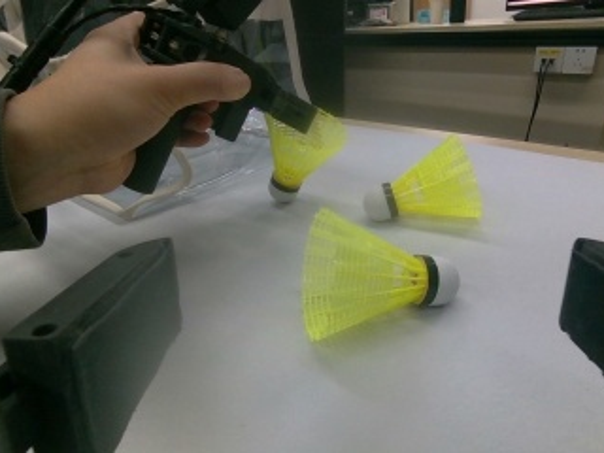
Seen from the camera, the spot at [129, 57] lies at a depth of 22 cm.
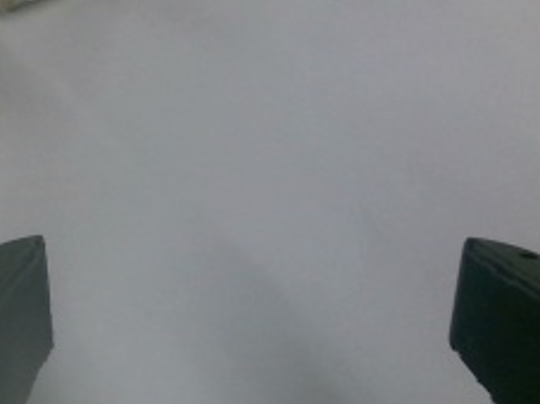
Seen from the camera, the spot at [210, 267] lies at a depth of 18 cm.
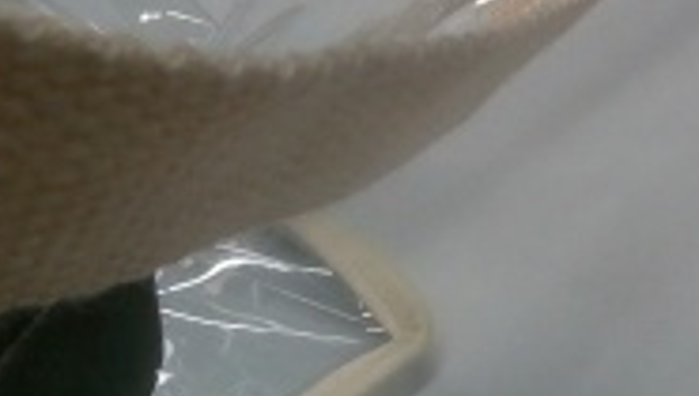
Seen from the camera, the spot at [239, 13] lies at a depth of 29 cm.
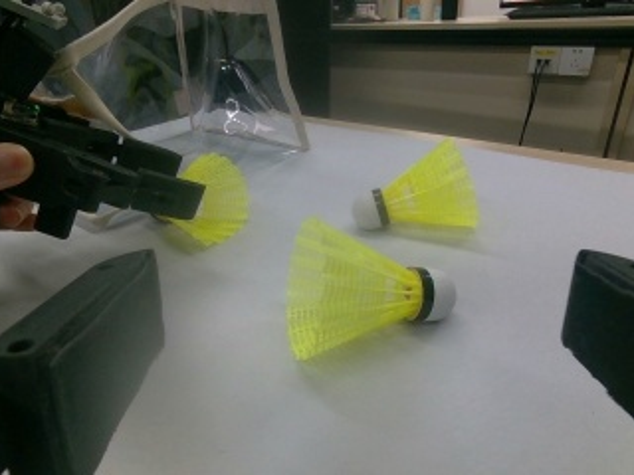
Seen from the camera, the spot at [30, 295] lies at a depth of 27 cm.
